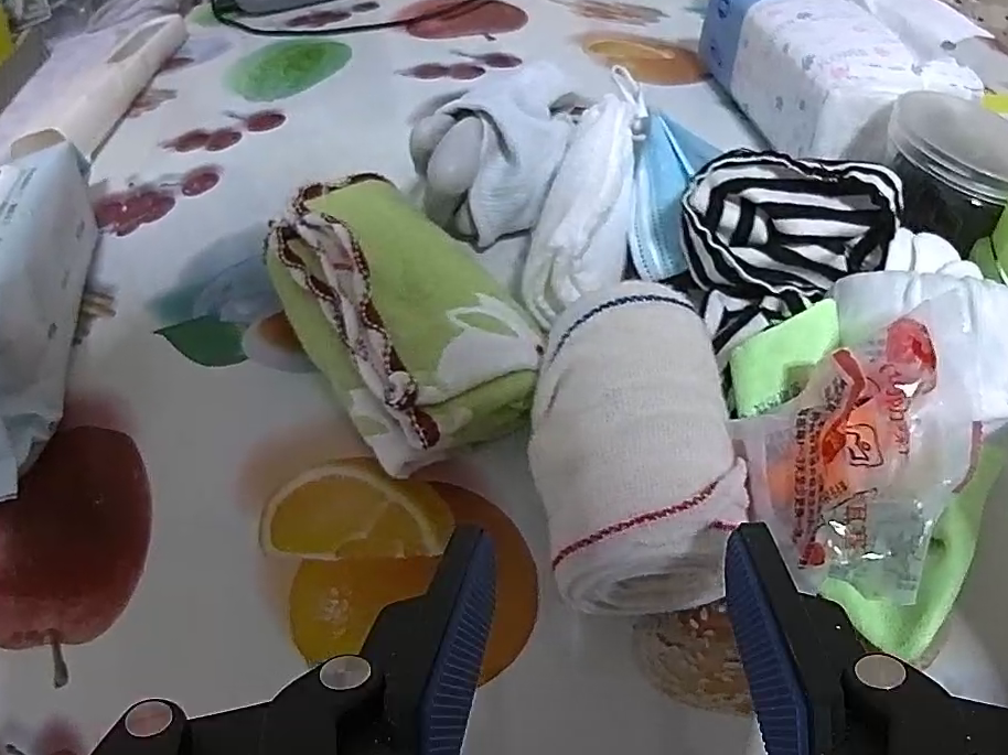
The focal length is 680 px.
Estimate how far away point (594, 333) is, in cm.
16.0
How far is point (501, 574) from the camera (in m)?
0.16
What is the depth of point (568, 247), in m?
0.20
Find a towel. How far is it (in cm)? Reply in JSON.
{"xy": [428, 356], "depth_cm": 16.8}
